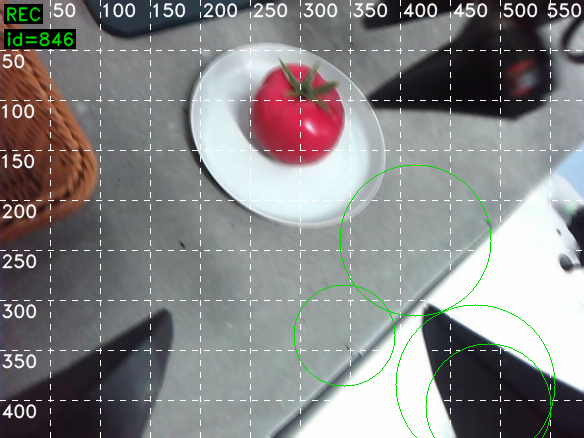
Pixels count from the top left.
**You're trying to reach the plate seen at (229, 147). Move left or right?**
Left

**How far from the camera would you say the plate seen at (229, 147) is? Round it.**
~37 cm

